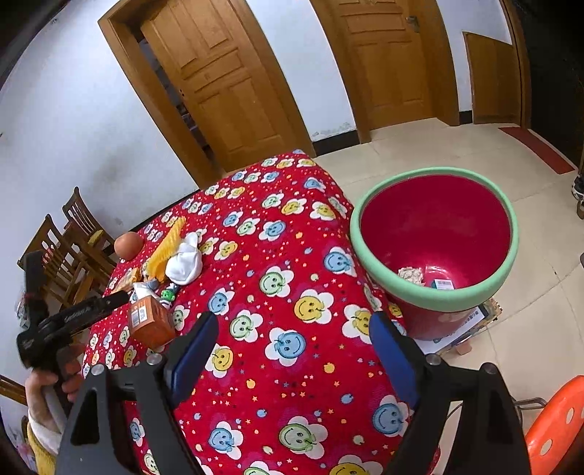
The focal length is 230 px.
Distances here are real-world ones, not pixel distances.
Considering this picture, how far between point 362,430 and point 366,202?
0.293 m

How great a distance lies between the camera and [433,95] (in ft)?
4.223

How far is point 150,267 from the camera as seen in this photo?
11.43 inches

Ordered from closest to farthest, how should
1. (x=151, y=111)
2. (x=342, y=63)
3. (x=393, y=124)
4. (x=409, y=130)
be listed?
(x=342, y=63) < (x=151, y=111) < (x=409, y=130) < (x=393, y=124)

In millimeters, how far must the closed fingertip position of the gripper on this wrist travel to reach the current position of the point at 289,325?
80

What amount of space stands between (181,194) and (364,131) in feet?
5.190

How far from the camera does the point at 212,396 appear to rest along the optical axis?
0.177 m

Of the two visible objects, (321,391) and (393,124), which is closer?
(321,391)

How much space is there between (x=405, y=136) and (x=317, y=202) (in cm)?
157.9

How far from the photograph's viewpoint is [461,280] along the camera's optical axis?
36.8cm

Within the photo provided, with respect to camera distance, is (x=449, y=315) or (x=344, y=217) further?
(x=344, y=217)

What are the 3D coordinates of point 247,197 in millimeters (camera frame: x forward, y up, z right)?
(391, 103, -82)

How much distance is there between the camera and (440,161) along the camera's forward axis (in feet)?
3.557

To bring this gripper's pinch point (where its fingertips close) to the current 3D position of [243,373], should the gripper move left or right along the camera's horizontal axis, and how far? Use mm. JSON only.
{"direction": "left", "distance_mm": 48}

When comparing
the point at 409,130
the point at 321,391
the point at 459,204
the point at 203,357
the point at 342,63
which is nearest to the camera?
the point at 203,357

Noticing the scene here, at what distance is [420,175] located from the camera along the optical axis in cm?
31.9

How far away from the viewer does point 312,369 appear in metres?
0.167

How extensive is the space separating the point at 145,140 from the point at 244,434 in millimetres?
1909

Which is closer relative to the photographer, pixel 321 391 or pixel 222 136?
pixel 321 391

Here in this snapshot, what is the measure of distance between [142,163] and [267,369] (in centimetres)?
195.8

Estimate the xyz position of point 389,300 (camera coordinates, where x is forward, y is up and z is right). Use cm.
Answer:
(25.5, -5.7, 11.9)

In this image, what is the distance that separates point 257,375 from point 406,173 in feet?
1.190

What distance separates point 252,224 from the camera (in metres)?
0.326

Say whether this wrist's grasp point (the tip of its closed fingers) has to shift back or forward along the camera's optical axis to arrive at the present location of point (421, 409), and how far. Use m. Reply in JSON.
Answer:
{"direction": "back", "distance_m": 0.082}

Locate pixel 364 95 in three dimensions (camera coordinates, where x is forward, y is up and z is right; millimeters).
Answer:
(1371, 1237, 564)

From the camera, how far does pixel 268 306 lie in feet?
0.738

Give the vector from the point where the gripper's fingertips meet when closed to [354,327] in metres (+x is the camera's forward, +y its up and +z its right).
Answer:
(0.048, -0.025, 0.051)
